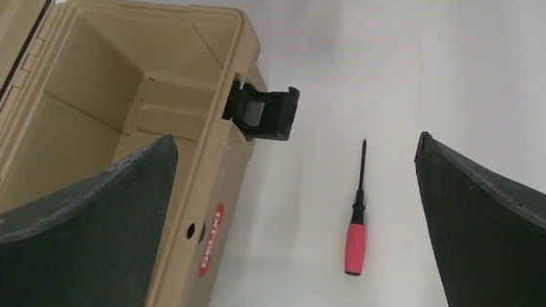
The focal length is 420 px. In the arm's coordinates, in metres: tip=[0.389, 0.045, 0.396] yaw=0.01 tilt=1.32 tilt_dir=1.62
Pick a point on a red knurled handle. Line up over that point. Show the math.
Red knurled handle: at (355, 240)
Spot straight below the gripper: (356, 245)
Offset right in the image ≈ 0.000 m
Offset up in the image ≈ 0.006 m
Image right, in the arm's axes = (cos(yaw), sin(yaw)) = (cos(0.01), sin(0.01)) = (1.000, 0.010)
Image up, in the arm's axes = (-sin(yaw), cos(yaw)) = (-0.010, 1.000)
Move = offset right × image right + offset up × image up = 0.000 × (1.000, 0.010) + 0.006 × (-0.010, 1.000) = (0.000, 0.006) m
New position = tip + move = (0.389, 0.045) + (0.000, 0.006) = (0.389, 0.051) m
Distance to move = √(0.000² + 0.006²) = 0.006 m
Lined up to begin with (within 0.02 m)? 0.006 < 0.02, so yes
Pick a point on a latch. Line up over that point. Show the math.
Latch: at (260, 112)
Spot straight below the gripper: (356, 245)
Offset right in the image ≈ -0.083 m
Offset up in the image ≈ 0.121 m
Image right, in the arm's axes = (cos(yaw), sin(yaw)) = (cos(0.01), sin(0.01)) = (1.000, 0.010)
Image up, in the arm's axes = (-sin(yaw), cos(yaw)) = (-0.010, 1.000)
Move = offset right × image right + offset up × image up = -0.083 × (1.000, 0.010) + 0.121 × (-0.010, 1.000) = (-0.084, 0.120) m
New position = tip + move = (0.389, 0.045) + (-0.084, 0.120) = (0.305, 0.165) m
Distance to move = √((-0.084)² + 0.120²) = 0.146 m
Lined up to begin with (within 0.02 m)? 0.146 ≥ 0.02, so no
